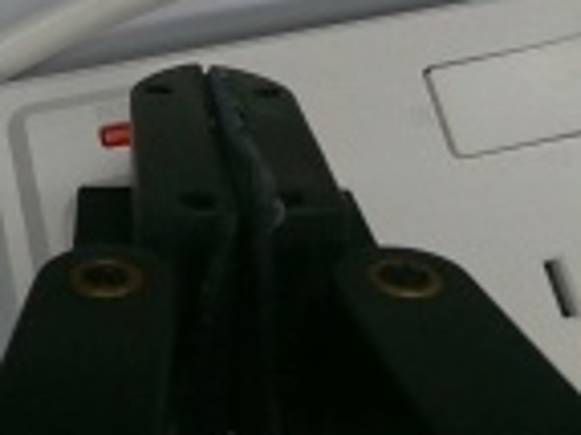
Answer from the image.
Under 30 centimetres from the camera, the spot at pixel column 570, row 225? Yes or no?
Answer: yes
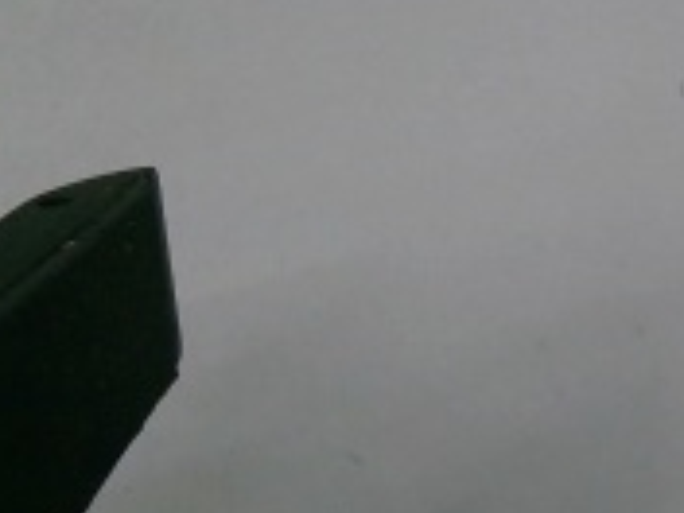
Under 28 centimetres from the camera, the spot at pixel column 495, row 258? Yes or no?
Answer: yes
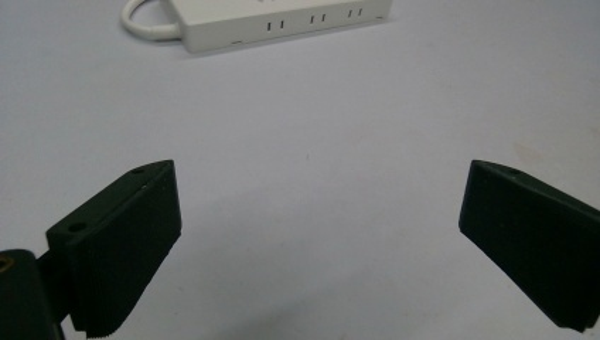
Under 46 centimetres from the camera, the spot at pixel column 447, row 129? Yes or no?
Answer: yes
